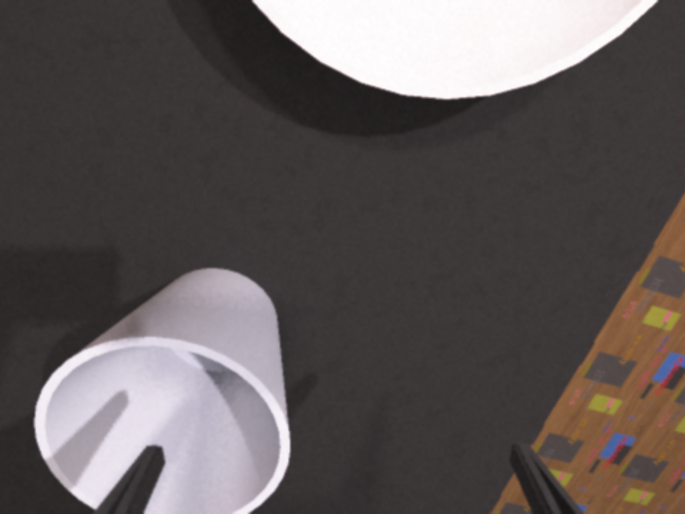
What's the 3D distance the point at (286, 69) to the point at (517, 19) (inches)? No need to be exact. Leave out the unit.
3
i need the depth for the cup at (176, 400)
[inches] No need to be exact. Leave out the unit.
8
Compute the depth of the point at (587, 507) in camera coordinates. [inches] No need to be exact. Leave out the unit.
61
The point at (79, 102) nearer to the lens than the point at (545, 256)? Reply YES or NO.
YES
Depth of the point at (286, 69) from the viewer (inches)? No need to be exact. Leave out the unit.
7
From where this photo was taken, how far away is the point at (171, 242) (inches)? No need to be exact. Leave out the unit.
8
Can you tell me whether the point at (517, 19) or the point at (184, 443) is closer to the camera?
point at (517, 19)
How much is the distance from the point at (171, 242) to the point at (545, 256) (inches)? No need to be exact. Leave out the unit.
7
